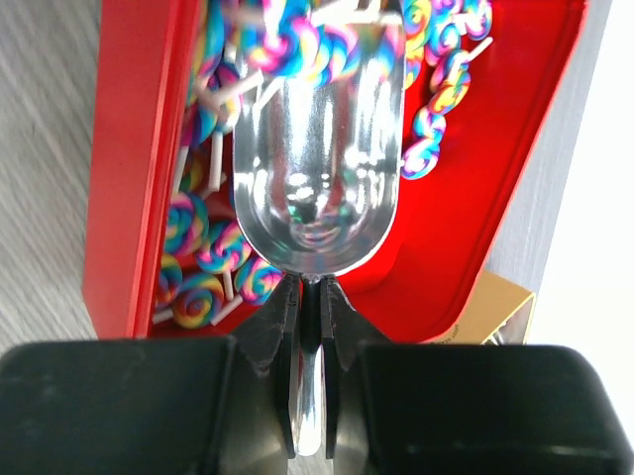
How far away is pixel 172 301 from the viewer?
6.43 inches

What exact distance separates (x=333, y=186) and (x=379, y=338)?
68 mm

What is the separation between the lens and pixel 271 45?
0.116m

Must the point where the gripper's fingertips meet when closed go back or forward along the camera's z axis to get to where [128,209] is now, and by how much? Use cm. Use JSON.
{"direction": "back", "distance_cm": 5.3}

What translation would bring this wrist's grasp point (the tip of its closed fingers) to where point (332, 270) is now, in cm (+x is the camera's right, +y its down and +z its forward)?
(0.8, -0.7, -1.7)

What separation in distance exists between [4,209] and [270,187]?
8.3cm

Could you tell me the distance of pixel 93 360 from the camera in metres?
0.033

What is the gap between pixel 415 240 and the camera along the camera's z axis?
23.7 centimetres

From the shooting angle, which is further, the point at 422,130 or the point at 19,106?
the point at 422,130

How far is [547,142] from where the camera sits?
13.94 inches

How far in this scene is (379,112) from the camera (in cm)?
13.5

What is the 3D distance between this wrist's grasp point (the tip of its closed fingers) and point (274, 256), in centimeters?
2.2

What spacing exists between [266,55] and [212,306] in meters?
0.108

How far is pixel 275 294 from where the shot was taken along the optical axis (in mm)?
116

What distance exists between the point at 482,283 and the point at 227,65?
297 mm

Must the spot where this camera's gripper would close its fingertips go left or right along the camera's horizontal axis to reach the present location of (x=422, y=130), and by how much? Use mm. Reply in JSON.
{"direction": "right", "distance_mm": 60}

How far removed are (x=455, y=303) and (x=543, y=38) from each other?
139mm

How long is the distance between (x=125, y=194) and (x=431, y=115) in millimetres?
169

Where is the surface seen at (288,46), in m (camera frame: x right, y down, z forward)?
(-0.009, -0.058, 0.116)

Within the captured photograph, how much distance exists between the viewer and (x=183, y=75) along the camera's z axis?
0.259ft

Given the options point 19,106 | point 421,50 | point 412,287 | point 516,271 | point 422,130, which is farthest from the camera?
point 516,271

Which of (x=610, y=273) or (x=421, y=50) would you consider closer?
(x=421, y=50)

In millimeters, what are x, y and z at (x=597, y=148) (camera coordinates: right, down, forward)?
(284, -90, 390)

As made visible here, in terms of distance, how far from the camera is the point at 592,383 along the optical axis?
0.107 ft

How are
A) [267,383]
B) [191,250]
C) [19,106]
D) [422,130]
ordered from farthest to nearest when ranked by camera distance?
[422,130] > [191,250] > [19,106] > [267,383]

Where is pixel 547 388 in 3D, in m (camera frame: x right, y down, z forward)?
(0.019, 0.013, 0.032)

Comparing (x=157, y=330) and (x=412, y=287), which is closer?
(x=157, y=330)
